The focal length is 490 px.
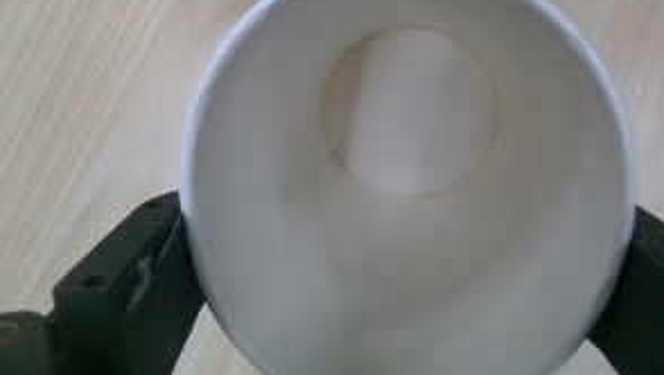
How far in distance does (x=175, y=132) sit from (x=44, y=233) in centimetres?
6.0

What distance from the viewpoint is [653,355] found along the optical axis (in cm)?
7.1

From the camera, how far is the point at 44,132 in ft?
0.588

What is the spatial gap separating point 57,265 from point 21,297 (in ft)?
0.056

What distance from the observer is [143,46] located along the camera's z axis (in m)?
0.182

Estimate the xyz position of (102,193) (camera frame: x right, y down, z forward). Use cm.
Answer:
(-8.4, 0.2, 17.9)

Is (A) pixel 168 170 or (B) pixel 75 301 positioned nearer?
(B) pixel 75 301

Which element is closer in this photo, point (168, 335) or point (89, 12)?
point (168, 335)

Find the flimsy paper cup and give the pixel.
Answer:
[407, 186]

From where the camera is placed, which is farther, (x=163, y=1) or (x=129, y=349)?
(x=163, y=1)

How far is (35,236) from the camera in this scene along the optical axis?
178mm

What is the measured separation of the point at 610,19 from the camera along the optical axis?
0.189 meters

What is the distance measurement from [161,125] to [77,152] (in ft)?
0.105

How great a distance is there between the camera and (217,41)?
18.2 cm

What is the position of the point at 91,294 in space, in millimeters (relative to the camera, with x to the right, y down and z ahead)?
(-30, 13, 61)

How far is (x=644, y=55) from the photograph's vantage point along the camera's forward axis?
18.8cm

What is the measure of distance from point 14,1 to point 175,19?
5.9 centimetres

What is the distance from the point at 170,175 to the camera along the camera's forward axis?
0.181 m
